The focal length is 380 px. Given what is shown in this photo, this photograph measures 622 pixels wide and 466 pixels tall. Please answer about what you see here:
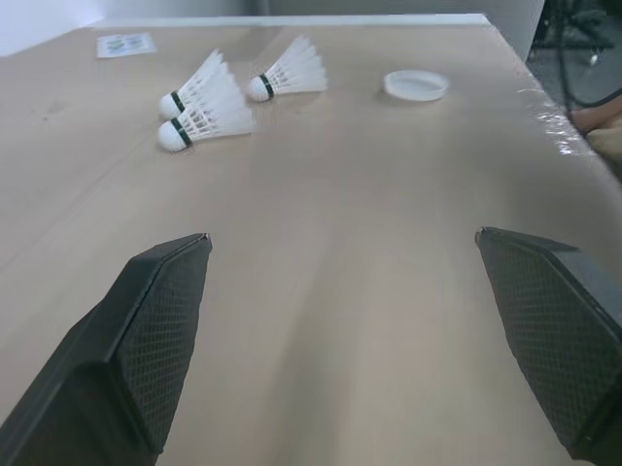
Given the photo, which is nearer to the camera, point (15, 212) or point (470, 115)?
point (15, 212)

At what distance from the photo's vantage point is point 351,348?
0.173 metres

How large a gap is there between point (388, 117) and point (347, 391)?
10.85 inches

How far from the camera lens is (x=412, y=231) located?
233 mm

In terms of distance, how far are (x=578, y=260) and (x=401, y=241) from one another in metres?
0.156

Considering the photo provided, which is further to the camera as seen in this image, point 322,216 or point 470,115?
point 470,115

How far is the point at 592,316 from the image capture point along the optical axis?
0.199 ft

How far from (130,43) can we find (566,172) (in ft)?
2.145

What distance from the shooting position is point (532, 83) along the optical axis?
424 millimetres

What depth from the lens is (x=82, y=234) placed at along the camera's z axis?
0.810ft

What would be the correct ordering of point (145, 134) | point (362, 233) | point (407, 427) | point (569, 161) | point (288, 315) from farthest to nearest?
point (145, 134)
point (569, 161)
point (362, 233)
point (288, 315)
point (407, 427)

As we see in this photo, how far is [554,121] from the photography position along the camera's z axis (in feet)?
1.139

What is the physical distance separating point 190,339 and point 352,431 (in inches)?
3.53

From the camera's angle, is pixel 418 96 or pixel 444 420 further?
pixel 418 96

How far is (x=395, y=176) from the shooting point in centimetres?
28.4

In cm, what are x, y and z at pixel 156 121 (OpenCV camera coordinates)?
(-16.0, -10.7, 38.1)

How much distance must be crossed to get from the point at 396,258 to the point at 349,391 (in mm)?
83

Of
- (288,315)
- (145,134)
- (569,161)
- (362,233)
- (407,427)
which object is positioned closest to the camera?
(407,427)

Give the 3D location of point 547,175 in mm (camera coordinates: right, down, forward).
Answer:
(166, -38, 276)

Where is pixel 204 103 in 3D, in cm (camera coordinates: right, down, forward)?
(-9.6, -10.7, 32.7)

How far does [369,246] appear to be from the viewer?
0.737 feet

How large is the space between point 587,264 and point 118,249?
23.8cm

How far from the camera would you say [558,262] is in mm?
70
